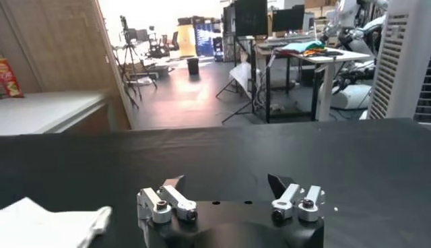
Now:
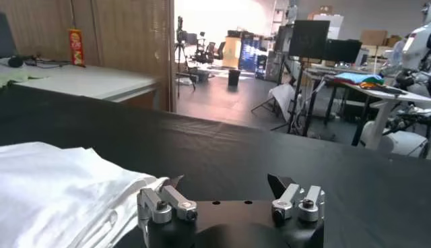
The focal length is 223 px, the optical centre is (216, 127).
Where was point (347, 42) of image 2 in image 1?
[291, 10]
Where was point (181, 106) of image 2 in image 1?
[146, 108]
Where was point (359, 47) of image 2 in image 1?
[303, 12]
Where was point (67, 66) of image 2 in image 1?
[3, 101]
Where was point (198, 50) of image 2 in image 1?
[151, 46]
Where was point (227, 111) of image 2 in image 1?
[193, 102]
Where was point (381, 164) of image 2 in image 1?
[310, 135]
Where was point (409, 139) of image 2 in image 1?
[358, 90]
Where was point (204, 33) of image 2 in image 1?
[153, 27]
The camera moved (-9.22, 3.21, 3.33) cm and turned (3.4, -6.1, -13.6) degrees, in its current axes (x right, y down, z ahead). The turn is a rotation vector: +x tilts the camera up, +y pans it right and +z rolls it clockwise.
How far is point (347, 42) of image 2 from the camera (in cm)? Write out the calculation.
Match in image 1: (291, 10)
Lens distortion: small
Corrected for the turn = (291, 10) rotated by (-3.4, 6.1, 13.6) degrees = (341, 45)
Parallax in x = 341 - 347 = -6 px, too small to triangulate
Estimated depth ≈ 342.4 cm
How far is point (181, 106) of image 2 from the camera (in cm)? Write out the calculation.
Match in image 1: (146, 108)
Lens distortion: small
Corrected for the turn = (146, 108) rotated by (-3.4, 6.1, 13.6) degrees = (176, 109)
Parallax in x = 176 - 181 = -5 px, too small to triangulate
Estimated depth ≈ 351.1 cm
